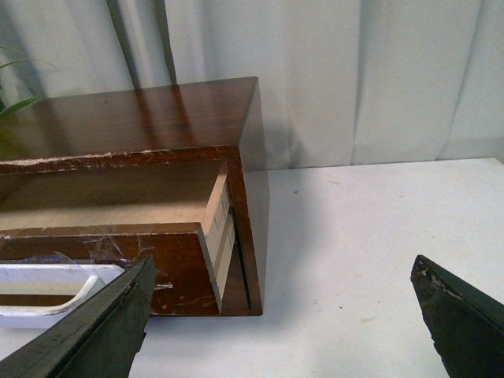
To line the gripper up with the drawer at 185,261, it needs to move 5.1cm to the left.
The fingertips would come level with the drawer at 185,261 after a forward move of 7.7cm.
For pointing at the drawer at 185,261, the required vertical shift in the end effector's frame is down.
